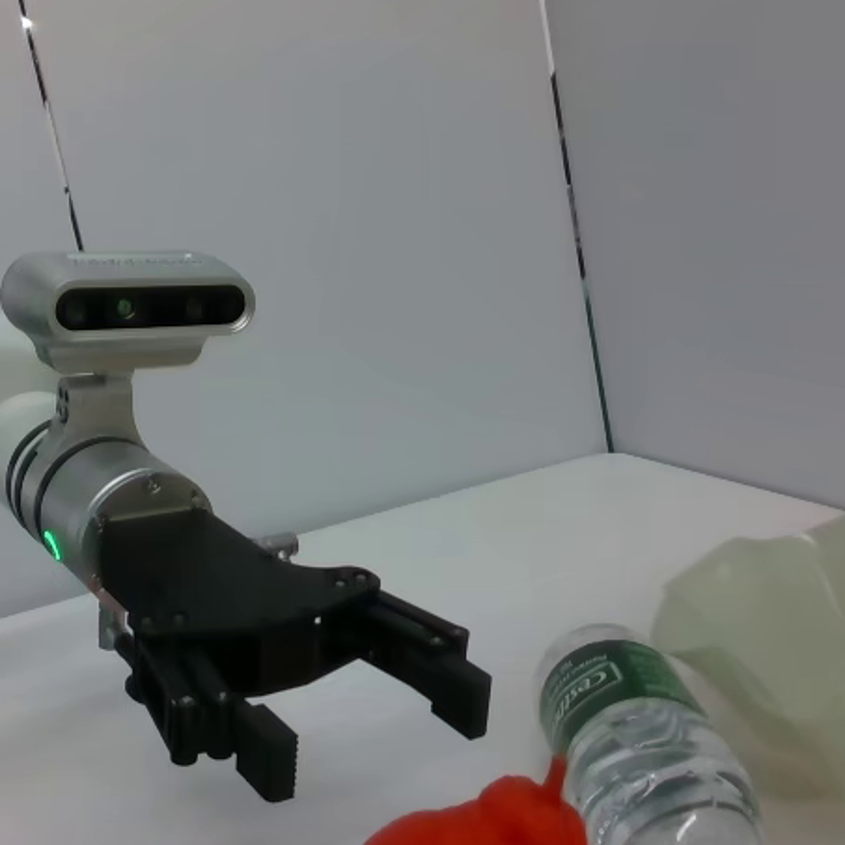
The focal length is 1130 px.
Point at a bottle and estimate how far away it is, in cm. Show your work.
Location: (657, 786)
Endpoints: (568, 774), (712, 728)
Span in the image = √((712 − 568)² + (774 − 728)²) = 151 px
Actual span ≈ 5.2 cm
Distance from the camera = focal length × actual span / span in the image = 1130 × 5.2 / 151 = 38.9 cm
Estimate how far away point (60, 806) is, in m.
0.564
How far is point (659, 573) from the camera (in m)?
0.700
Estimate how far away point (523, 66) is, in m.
0.945
